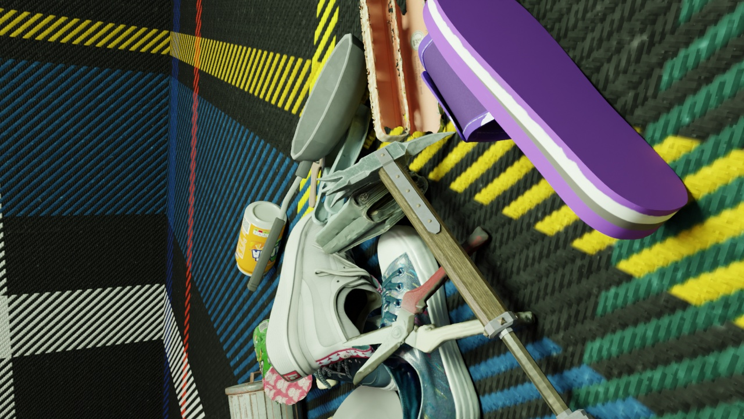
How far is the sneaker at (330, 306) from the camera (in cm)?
67.1
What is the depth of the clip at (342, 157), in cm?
68.1
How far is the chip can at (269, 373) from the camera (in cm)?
89.1
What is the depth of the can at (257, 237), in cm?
102.9
